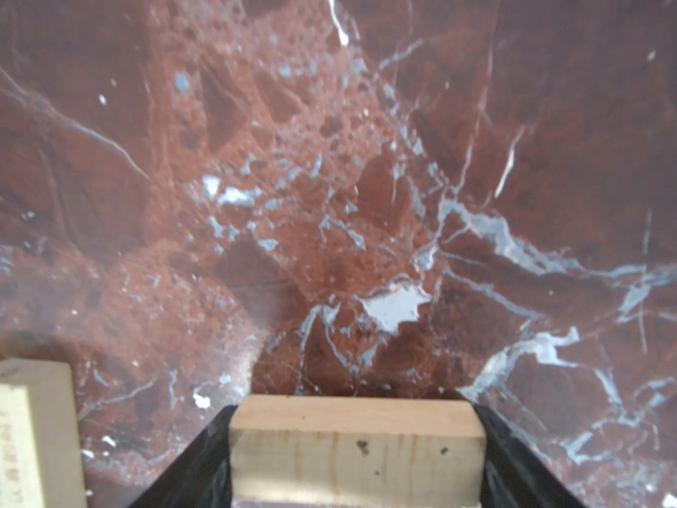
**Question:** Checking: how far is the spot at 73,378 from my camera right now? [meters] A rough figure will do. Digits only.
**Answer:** 0.11

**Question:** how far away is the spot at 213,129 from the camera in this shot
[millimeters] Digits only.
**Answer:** 94

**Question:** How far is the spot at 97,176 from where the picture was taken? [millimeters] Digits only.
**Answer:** 100

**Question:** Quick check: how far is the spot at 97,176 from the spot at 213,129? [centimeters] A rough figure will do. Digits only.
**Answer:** 4

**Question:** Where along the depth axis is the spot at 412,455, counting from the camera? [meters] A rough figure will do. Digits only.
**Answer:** 0.08

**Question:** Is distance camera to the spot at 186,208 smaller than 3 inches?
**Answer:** No

